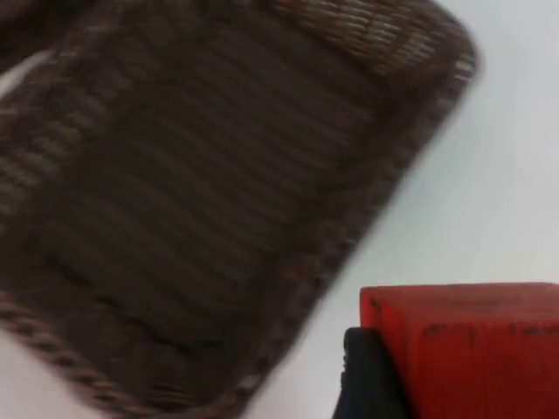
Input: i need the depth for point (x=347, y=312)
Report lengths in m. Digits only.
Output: 0.313
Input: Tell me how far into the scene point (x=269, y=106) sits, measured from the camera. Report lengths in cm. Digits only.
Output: 33.9
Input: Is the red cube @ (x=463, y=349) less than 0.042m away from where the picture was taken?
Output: no
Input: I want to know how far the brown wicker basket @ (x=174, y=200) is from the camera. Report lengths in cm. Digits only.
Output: 31.4
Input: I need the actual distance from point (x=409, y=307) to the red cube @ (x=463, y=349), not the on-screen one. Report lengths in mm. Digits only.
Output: 18
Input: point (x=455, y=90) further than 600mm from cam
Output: no
